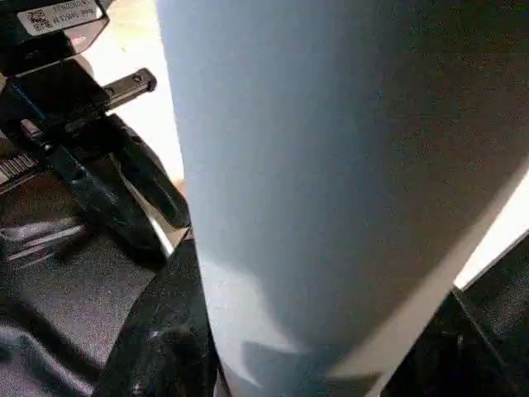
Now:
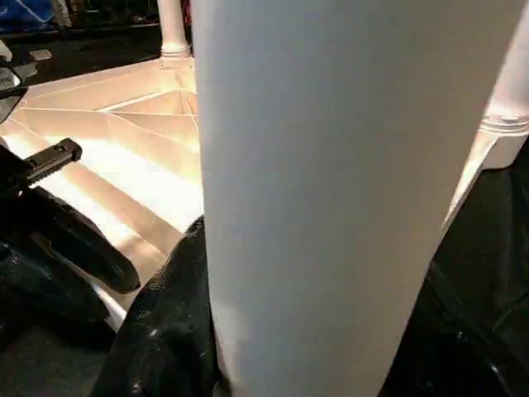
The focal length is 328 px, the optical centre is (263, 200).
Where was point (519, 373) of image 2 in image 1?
on the gripper
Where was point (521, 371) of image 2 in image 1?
on the gripper
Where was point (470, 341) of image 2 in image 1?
on the gripper
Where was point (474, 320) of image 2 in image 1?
on the gripper
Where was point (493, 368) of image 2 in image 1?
on the gripper
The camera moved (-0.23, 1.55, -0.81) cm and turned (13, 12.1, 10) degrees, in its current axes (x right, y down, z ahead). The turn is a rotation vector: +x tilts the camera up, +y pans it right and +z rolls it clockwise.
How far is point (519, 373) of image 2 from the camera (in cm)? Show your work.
Match in image 1: it moves with the camera, so can't triangulate
Depth ≈ 5.5 cm
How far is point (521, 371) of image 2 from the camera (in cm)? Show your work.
Match in image 1: it moves with the camera, so can't triangulate
Depth ≈ 5.6 cm
